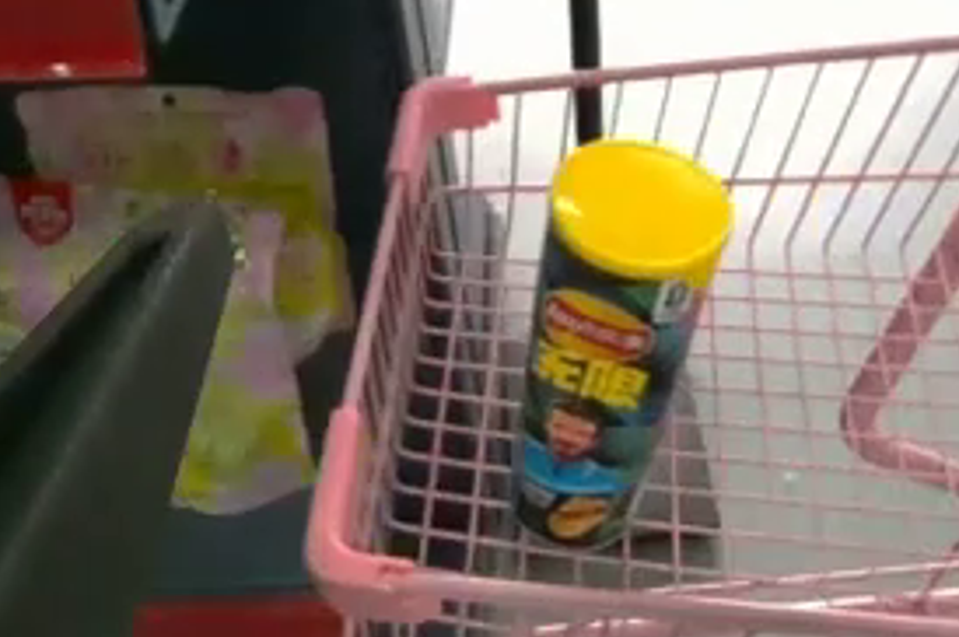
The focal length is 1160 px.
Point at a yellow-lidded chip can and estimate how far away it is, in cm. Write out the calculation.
Position in the image: (638, 204)
Opposite edges: (534, 319), (680, 369)
Apparent size = sqrt((680 - 534)^2 + (369 - 319)^2) = 154 px
Actual size ≈ 6.2 cm
Distance = focal length * actual size / apparent size = 1160 * 6.2 / 154 = 46.7 cm
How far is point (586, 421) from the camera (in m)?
0.494
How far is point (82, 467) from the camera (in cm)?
8.7
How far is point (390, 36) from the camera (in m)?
0.694
